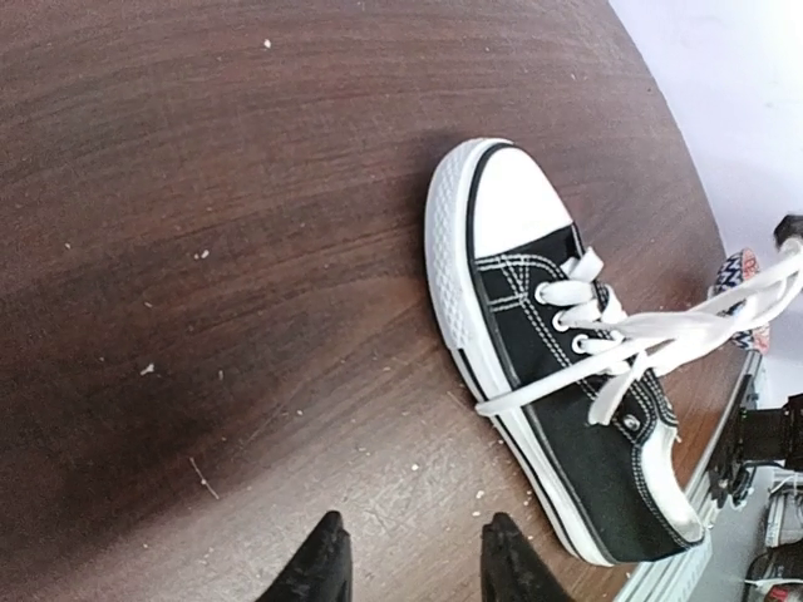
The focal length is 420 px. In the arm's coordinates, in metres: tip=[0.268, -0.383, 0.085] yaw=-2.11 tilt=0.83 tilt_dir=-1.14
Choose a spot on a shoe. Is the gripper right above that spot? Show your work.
Shoe: at (556, 364)
Going straight down, the gripper lands at: (317, 484)
Error right in the picture ≈ 0.097 m
Error up in the picture ≈ 0.050 m
Picture right, in the arm's axes = (cos(yaw), sin(yaw)) = (cos(-2.11), sin(-2.11)) = (-0.513, -0.858)
Picture up, in the arm's axes = (-sin(yaw), cos(yaw)) = (0.858, -0.513)
Move = error right × picture right + error up × picture up = 0.097 × (-0.513, -0.858) + 0.050 × (0.858, -0.513) = (-0.007, -0.109) m
New position = tip + move = (0.268, -0.383) + (-0.007, -0.109) = (0.261, -0.492) m
Distance to move = √((-0.007)² + (-0.109)²) = 0.109 m
Lined up (within 0.02 m)? 0.109 ≥ 0.02, so no
